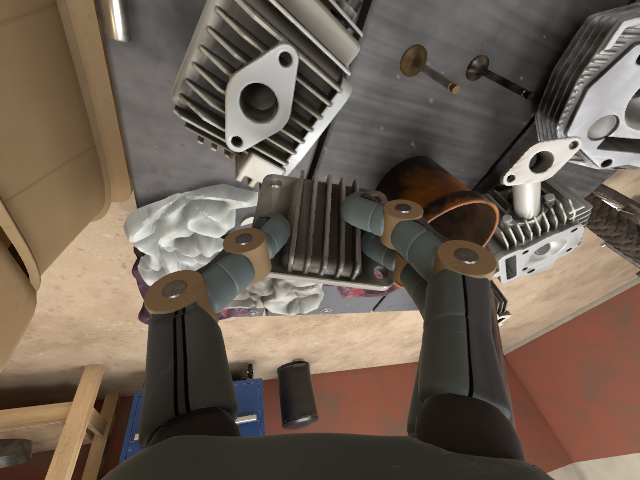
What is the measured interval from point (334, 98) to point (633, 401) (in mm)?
3409

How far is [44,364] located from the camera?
129.8 centimetres

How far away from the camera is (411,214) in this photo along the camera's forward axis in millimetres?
91

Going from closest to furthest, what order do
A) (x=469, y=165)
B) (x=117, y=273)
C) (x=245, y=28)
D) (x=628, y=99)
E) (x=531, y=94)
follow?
(x=245, y=28) → (x=531, y=94) → (x=628, y=99) → (x=469, y=165) → (x=117, y=273)

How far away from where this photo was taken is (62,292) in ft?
3.180

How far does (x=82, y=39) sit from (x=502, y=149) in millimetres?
516

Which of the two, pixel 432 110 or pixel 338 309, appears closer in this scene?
pixel 432 110

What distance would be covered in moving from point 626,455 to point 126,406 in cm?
374.7

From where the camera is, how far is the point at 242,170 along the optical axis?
17.2 cm

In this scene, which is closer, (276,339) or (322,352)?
(276,339)

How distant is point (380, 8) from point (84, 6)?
1.133ft

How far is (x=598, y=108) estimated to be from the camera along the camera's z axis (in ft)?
0.724

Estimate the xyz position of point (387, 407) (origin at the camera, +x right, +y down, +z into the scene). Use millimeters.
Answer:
(565, 1403, 2262)

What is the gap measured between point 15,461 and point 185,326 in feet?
7.224

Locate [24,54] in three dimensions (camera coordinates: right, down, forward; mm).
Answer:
(-300, -189, 275)

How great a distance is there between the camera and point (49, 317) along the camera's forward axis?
105.5 cm

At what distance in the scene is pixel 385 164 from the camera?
11.52 inches

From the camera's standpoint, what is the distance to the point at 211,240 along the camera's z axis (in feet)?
0.965

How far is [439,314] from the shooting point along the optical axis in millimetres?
61

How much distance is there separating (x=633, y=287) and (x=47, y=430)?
3908 millimetres

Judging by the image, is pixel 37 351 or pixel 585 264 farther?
pixel 585 264

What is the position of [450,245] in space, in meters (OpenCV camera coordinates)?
(0.037, 0.002, 0.076)

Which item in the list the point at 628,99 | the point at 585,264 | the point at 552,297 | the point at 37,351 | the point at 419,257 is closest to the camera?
the point at 419,257
